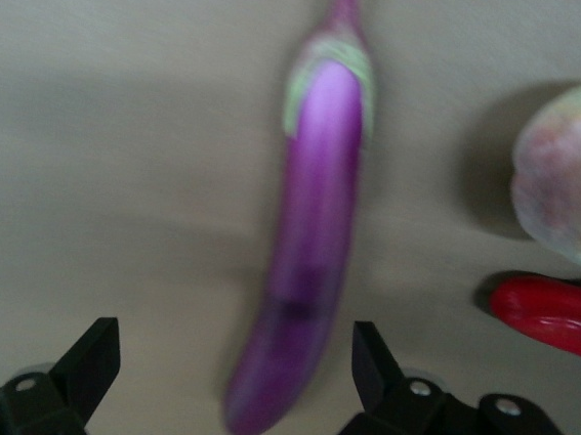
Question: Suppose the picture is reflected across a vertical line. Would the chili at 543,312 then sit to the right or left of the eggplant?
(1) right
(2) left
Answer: 2

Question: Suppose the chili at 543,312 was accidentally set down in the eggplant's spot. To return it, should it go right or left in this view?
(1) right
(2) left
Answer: 1

